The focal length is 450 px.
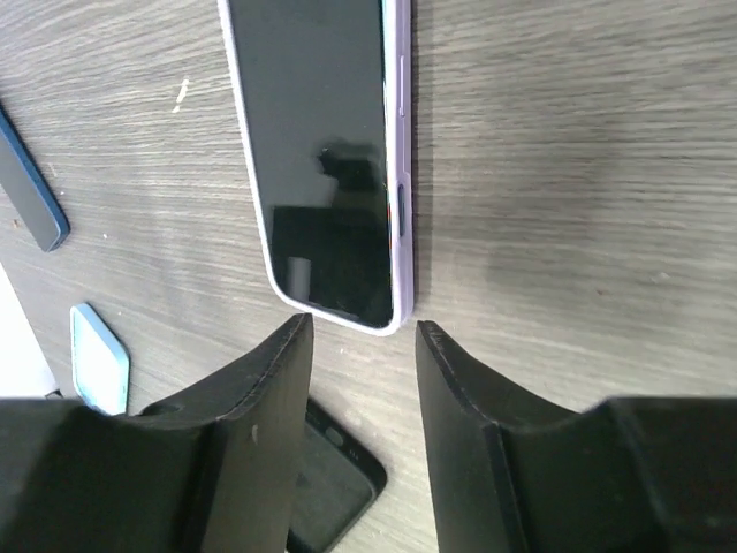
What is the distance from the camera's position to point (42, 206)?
35.0cm

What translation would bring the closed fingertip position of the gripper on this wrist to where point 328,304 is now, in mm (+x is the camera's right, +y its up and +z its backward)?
(-15, 6, -45)

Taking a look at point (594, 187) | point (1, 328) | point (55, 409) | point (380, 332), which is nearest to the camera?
point (55, 409)

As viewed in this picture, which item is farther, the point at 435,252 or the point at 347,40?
the point at 435,252

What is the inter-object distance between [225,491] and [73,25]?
0.284 metres

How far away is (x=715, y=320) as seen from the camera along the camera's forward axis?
0.123 m

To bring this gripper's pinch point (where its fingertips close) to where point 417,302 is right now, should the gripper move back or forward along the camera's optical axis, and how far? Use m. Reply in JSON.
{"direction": "forward", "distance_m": 0.032}

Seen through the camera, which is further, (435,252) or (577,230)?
(435,252)

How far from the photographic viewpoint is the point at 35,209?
14.20 inches

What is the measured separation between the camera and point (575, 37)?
0.116 metres

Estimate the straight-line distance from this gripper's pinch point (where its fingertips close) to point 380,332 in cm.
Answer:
3.3

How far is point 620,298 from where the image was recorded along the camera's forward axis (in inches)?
5.32

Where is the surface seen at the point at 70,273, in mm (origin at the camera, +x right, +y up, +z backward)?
(-265, 2, -396)

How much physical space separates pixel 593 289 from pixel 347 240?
0.087m

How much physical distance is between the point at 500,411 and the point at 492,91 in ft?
0.324

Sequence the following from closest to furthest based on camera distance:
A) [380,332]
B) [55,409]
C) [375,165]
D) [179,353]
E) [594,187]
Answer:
[55,409] < [594,187] < [375,165] < [380,332] < [179,353]

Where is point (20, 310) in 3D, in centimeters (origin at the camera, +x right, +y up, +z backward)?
(-46.6, -4.6, -59.4)

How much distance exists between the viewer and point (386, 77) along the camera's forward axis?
0.137m

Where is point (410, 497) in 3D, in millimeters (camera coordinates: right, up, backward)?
(21, -116, -235)

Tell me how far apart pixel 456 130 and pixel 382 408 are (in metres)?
0.136

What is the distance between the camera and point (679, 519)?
0.029 m

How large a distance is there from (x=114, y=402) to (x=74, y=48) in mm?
330

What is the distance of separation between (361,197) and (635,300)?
9.3 cm

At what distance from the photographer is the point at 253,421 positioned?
0.079m

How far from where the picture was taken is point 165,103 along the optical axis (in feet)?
0.736

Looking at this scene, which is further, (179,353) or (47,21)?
(179,353)

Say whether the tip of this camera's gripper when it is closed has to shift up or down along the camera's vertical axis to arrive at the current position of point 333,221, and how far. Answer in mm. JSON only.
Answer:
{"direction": "up", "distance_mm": 39}
